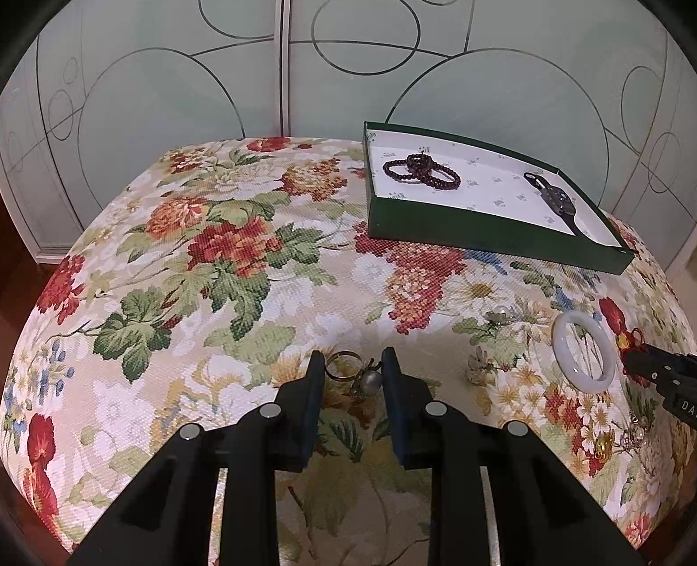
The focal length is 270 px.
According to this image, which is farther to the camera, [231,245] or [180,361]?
[231,245]

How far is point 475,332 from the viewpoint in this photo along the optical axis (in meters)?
0.15

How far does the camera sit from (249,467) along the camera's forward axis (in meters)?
0.05

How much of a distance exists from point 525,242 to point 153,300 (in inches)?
11.10

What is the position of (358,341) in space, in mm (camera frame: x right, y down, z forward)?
(5, 31, 141)

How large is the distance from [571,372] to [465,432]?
13.5 cm

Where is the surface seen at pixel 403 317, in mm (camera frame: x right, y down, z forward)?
(31, 20, 152)

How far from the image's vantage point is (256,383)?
0.12 meters

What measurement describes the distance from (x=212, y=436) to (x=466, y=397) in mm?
117

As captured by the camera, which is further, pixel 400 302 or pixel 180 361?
pixel 400 302

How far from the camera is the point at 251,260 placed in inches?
6.88

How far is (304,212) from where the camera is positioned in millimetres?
214

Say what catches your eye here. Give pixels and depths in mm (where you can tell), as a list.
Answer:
- dark bead bracelet (421,170)
- pearl (357,374): 128 mm
- green tray (483,226): 180 mm
- white jade bangle (583,350)
- black smartwatch (558,202): 262 mm

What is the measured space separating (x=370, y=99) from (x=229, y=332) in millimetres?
367

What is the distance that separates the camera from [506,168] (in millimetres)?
330

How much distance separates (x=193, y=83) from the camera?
0.976 feet

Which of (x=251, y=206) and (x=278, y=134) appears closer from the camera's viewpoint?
(x=251, y=206)

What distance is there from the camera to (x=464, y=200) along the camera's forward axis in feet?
0.82
